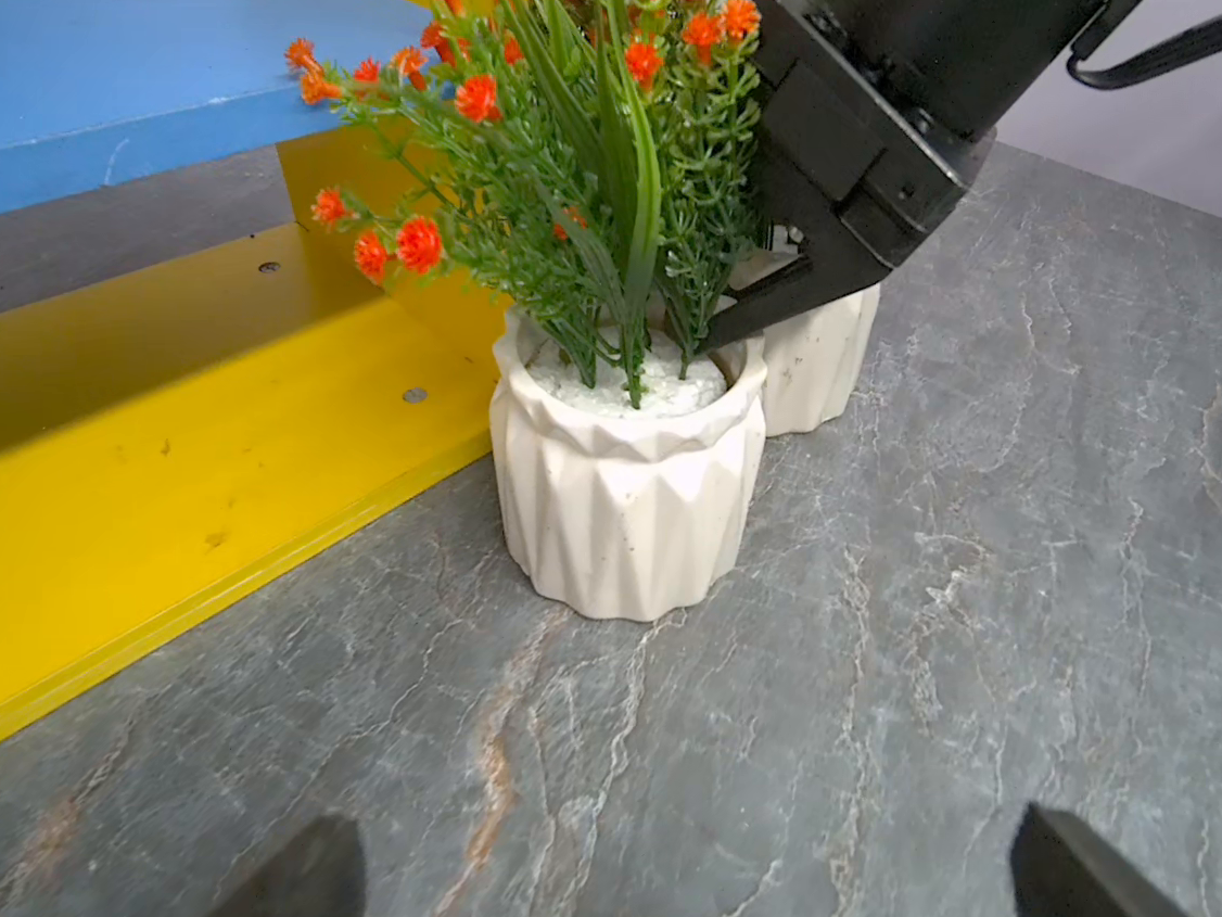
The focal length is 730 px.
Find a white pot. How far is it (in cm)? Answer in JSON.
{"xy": [627, 495], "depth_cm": 20.9}
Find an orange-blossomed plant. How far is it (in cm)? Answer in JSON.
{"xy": [576, 115], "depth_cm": 16.6}
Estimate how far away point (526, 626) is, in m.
0.247
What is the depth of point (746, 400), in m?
0.219
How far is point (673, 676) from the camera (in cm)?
23.7
